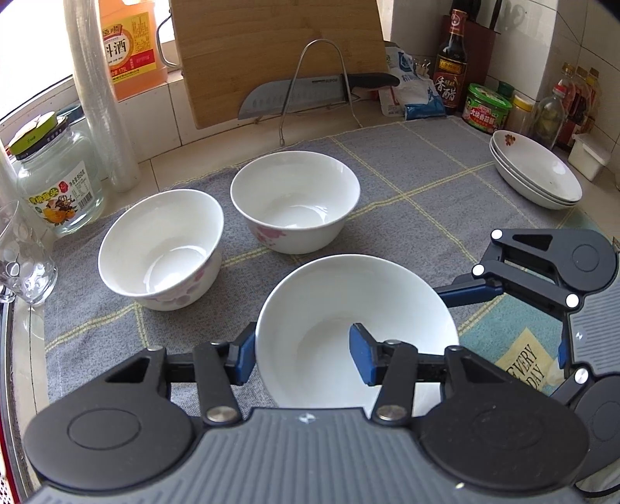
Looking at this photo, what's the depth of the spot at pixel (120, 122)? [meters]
0.277 meters
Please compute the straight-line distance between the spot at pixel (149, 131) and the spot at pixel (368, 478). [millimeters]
458 millimeters
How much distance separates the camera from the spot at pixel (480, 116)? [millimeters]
459 millimeters
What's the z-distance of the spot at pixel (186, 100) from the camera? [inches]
13.9 inches
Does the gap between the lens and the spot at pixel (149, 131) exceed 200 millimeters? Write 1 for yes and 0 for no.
1
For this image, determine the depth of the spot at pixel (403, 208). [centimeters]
30.4 centimeters
